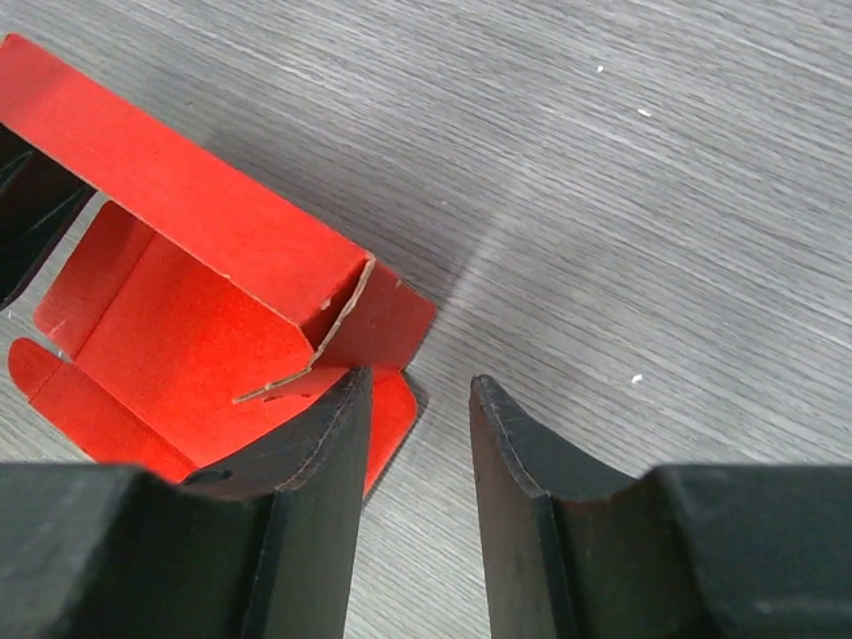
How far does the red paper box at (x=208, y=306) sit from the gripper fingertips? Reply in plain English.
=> Distance is 4.3 inches.
